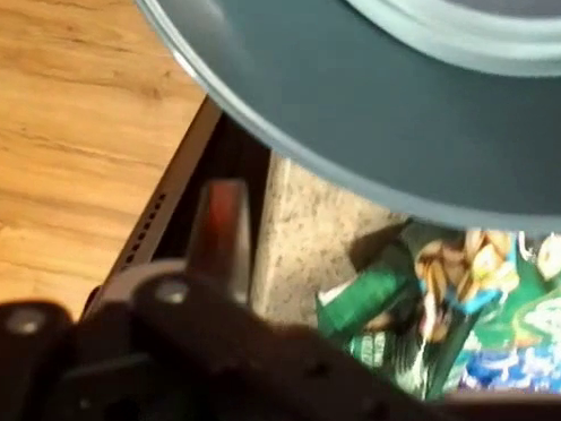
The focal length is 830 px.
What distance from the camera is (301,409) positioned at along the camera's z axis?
87 mm

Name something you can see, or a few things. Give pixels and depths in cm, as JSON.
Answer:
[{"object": "counter", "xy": [324, 211], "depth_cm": 45.3}]

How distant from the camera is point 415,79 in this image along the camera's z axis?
32.2cm

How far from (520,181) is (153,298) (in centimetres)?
20.6

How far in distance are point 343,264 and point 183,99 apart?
3.254 ft

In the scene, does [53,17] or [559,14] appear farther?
[53,17]

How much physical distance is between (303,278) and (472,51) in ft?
0.647

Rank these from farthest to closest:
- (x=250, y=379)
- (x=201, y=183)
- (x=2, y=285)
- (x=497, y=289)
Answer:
(x=2, y=285), (x=201, y=183), (x=497, y=289), (x=250, y=379)

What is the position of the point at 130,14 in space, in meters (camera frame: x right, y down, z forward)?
(-0.244, -0.321, 1.344)

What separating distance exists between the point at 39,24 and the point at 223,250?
1.347 meters

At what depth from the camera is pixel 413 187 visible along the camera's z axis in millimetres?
292

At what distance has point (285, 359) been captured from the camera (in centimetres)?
9.5

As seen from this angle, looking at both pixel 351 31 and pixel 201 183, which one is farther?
pixel 201 183

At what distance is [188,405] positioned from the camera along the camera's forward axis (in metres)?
0.120

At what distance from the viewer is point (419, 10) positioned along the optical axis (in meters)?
0.327

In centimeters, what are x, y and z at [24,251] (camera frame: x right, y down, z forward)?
(-49.4, 7.7, 165.0)

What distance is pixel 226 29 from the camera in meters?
0.285

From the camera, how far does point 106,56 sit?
4.572 feet
